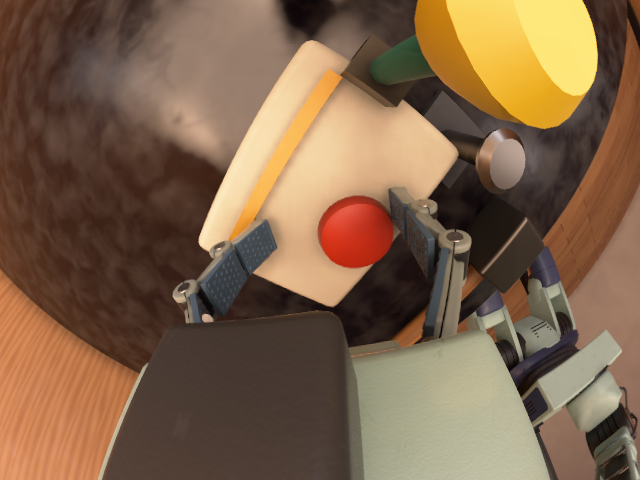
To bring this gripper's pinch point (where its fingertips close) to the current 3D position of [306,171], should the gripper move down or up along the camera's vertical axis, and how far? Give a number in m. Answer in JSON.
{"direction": "up", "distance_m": 0.036}

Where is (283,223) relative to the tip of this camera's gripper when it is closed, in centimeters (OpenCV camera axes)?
(-2.7, -0.2, 1.0)

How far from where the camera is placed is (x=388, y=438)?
31 millimetres

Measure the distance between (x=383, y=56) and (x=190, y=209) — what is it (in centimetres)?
22.3

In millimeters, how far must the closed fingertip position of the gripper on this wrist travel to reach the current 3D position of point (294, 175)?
38

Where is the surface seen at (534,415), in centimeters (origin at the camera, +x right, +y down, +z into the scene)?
(43.0, 35.2, 27.8)

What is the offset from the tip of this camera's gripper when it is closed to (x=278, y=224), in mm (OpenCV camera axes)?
(-31, -1, 10)

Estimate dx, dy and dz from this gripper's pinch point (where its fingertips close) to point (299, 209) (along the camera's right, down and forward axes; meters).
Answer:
(-0.015, -0.012, 0.005)

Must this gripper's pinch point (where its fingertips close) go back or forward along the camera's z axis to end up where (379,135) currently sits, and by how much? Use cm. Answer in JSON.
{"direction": "back", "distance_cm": 1.9}

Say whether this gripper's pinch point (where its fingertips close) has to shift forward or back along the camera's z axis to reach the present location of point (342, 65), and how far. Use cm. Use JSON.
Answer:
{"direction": "back", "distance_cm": 4.3}

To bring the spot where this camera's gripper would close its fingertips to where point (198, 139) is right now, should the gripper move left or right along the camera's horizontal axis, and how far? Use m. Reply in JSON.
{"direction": "left", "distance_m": 0.112}

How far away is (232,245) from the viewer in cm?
15.3

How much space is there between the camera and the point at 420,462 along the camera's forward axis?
0.026 m

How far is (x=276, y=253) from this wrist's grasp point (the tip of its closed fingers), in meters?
0.046

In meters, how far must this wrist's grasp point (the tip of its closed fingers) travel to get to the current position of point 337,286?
0.068

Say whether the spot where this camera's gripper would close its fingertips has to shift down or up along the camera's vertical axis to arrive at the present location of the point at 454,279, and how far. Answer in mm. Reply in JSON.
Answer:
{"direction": "down", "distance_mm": 26}

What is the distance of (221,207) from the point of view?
0.172 metres

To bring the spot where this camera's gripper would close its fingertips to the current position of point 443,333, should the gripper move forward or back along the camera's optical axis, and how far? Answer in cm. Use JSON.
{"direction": "back", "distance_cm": 10.2}

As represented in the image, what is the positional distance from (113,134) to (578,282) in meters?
3.296

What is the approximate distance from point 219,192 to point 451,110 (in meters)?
0.214
